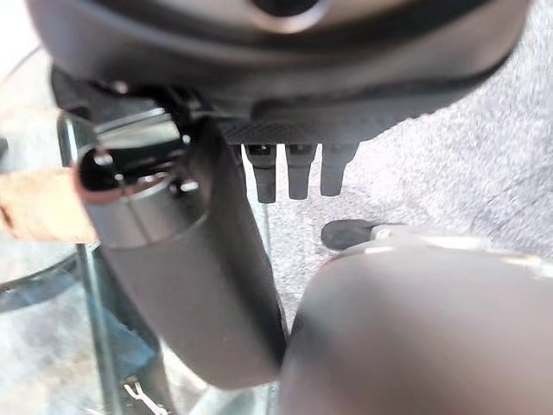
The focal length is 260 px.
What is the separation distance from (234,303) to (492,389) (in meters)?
0.08

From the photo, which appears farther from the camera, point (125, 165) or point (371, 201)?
point (371, 201)

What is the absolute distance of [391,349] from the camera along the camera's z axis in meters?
0.10

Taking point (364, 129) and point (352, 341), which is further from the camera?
point (352, 341)

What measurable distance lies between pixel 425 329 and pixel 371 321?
20 mm

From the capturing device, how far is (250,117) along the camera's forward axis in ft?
0.21

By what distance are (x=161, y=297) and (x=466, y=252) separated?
15.2cm

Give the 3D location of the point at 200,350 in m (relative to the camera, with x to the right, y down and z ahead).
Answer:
(-0.024, 0.042, 0.082)

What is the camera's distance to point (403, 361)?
0.314ft

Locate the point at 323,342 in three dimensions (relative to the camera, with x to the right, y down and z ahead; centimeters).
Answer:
(1.8, 4.8, 9.9)

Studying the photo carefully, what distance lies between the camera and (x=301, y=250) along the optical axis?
0.61 metres

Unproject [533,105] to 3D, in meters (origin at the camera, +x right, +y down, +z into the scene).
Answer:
(0.492, -0.213, 0.489)

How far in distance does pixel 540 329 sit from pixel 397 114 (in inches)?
3.54

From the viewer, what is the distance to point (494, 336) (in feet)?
0.30

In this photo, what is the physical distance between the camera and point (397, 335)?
3.94 inches

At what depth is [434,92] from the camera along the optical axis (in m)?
0.06

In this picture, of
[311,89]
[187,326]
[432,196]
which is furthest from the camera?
[432,196]

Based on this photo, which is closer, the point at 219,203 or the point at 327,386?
the point at 219,203

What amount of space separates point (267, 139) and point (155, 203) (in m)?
0.04

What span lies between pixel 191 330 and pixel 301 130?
0.07 meters

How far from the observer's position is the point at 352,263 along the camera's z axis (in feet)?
0.43

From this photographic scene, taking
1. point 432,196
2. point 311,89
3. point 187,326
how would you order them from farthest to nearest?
point 432,196, point 187,326, point 311,89

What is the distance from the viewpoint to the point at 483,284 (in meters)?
0.12
